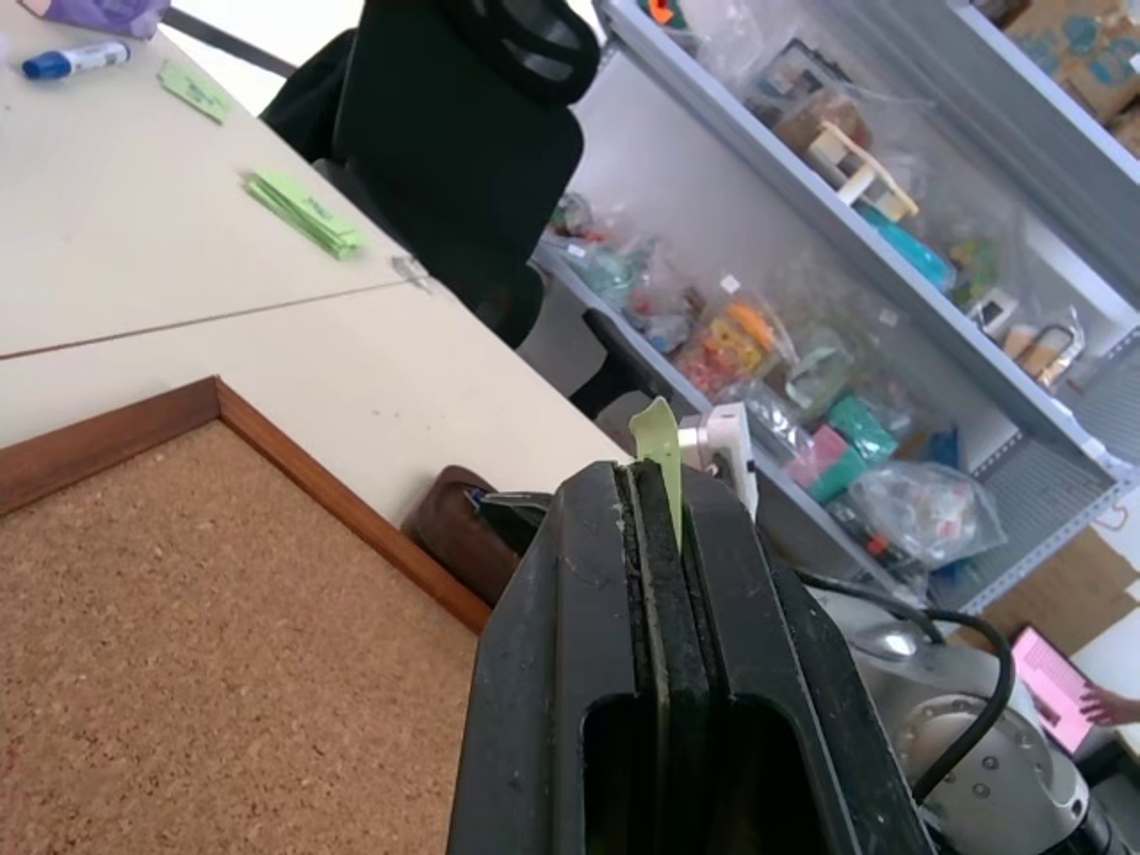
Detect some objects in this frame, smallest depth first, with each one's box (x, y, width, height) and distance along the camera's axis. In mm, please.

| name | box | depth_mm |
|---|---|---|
| cork board | [0, 422, 476, 433] | 195 |
| blue marker | [21, 41, 109, 39] | 402 |
| cardboard box | [1006, 0, 134, 123] | 1245 |
| clear plastic bag | [1003, 306, 84, 86] | 1429 |
| teal plastic object | [855, 205, 102, 89] | 1454 |

